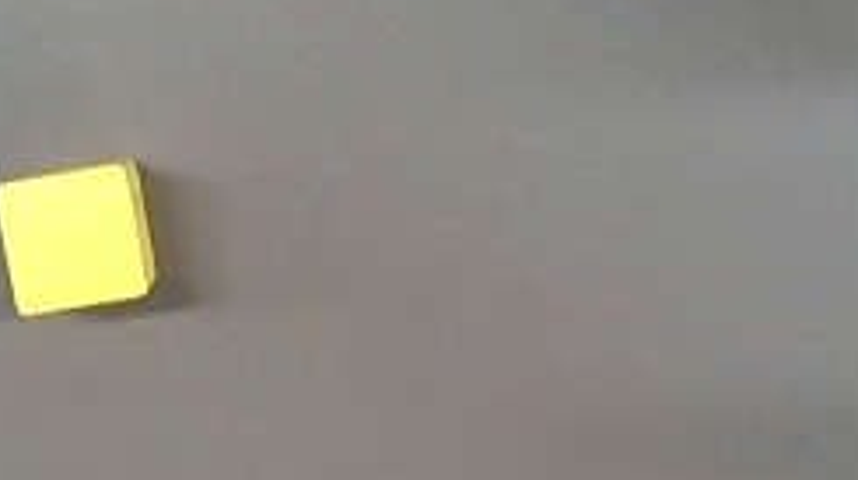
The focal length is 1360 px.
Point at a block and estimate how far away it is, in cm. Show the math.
Pixel: (78, 240)
Edge pixels: (2, 252), (151, 229)
Size in pixels = √((151 − 2)² + (252 − 229)²) = 151 px
True size ≈ 5.4 cm
Distance from the camera = focal length × true size ÷ size in pixels = 1360 × 5.4 ÷ 151 = 48.6 cm
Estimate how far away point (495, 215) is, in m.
0.538
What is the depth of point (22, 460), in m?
0.563
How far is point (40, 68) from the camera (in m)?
0.525
